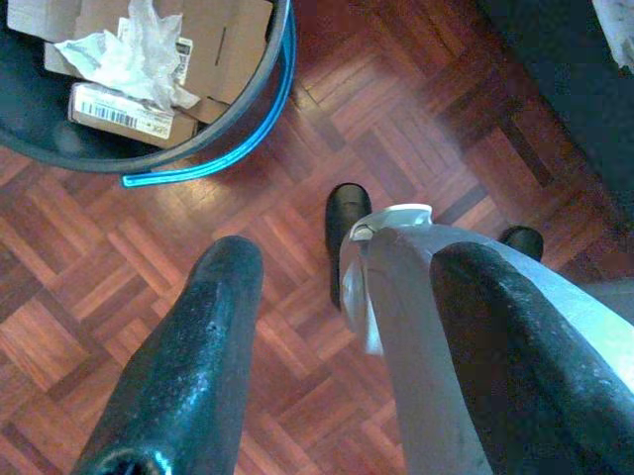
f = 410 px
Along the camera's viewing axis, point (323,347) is 64.3 centimeters out.
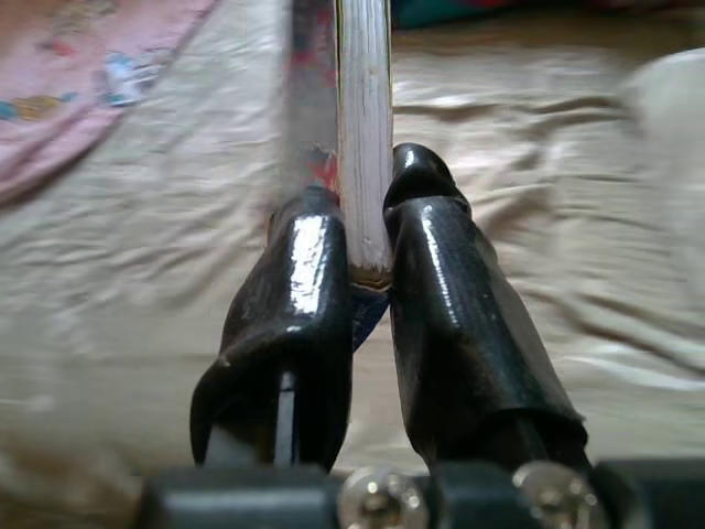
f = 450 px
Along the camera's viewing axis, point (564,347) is 41.9 centimeters out.
